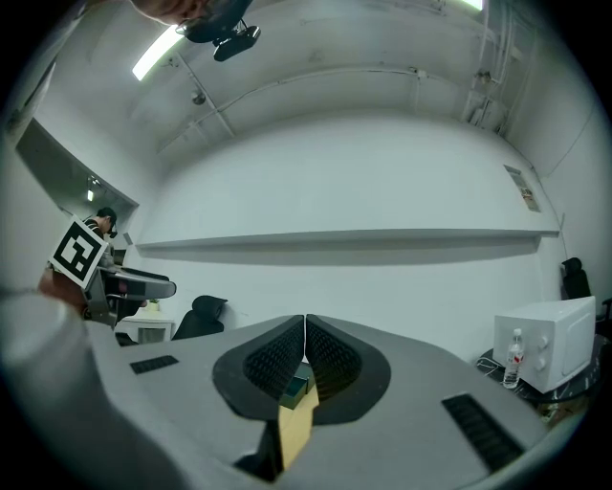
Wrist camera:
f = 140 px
The scene depth at point column 304, row 190 is 0.91 m.
Point column 269, row 325 is at a depth of 0.09 m.
From the lens, point column 404, row 341 is about 0.06 m away.
The distance of point column 250, row 165 from point column 271, row 362 is about 1.48 m.
